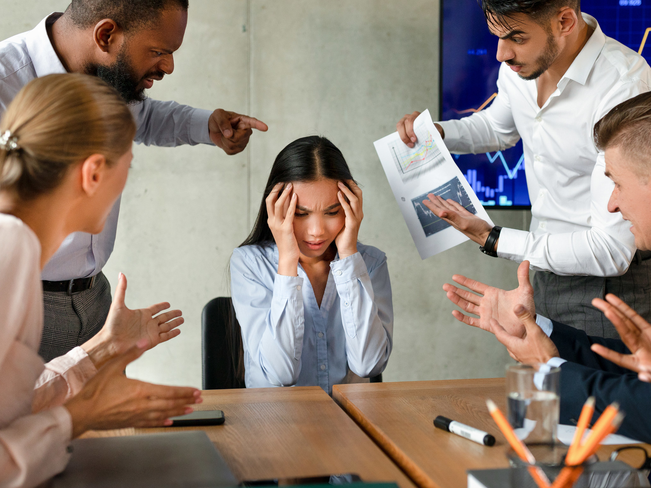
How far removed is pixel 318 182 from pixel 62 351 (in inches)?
37.6

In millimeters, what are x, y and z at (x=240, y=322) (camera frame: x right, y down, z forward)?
(-263, 244, 2288)

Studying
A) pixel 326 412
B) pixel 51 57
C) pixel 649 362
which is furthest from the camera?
pixel 51 57

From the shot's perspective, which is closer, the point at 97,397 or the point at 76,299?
the point at 97,397

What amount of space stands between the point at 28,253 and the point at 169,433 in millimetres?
490

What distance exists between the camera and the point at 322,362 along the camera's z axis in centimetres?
230

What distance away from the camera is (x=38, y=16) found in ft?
11.1

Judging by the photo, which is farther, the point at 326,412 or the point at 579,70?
the point at 579,70

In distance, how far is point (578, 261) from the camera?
222 centimetres

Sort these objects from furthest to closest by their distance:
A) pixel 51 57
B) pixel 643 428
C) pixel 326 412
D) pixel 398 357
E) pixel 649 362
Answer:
pixel 398 357, pixel 51 57, pixel 326 412, pixel 643 428, pixel 649 362

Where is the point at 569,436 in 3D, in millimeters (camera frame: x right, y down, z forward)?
(470, 370, 1400)

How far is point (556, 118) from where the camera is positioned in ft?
7.98

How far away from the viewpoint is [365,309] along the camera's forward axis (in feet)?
7.26

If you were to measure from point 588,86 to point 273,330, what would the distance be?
1.28m

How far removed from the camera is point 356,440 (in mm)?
1417

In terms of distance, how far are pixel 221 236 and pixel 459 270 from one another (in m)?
1.18

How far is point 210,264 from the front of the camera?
3556mm

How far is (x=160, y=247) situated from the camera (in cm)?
353

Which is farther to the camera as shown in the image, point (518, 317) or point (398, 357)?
point (398, 357)

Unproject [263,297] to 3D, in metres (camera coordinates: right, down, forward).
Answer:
(-0.19, 0.17, 2.30)

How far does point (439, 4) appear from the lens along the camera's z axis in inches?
133

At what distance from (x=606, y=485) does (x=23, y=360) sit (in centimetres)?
90

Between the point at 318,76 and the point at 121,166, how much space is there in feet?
7.44
